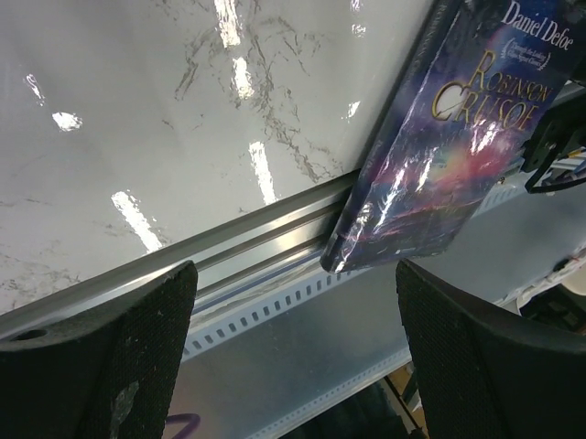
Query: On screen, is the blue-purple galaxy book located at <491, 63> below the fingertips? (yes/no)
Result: no
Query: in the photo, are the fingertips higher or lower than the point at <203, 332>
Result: higher
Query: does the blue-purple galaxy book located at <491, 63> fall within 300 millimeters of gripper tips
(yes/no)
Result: yes
